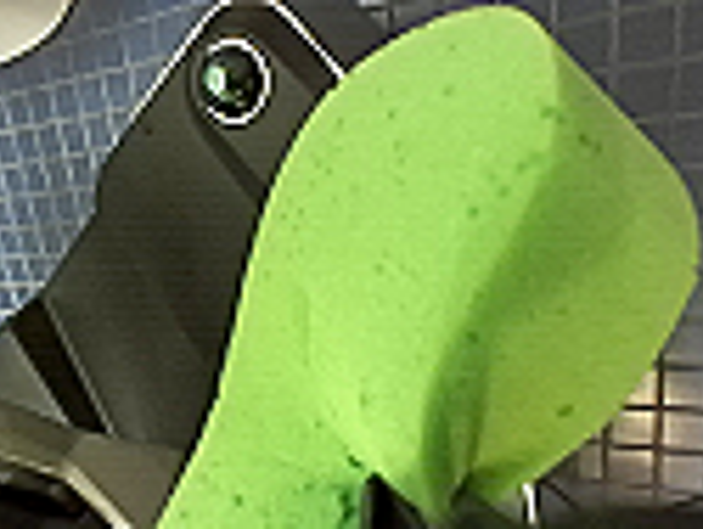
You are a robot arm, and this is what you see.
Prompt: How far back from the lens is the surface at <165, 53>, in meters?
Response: Approximately 0.629 m.

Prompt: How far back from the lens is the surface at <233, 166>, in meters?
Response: Approximately 0.371 m.

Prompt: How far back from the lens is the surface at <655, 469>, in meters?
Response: Approximately 0.575 m.

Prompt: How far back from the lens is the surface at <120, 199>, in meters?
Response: Approximately 0.410 m.

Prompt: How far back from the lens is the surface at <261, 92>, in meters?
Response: Approximately 0.350 m.

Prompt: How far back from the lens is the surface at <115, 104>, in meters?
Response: Approximately 0.672 m.

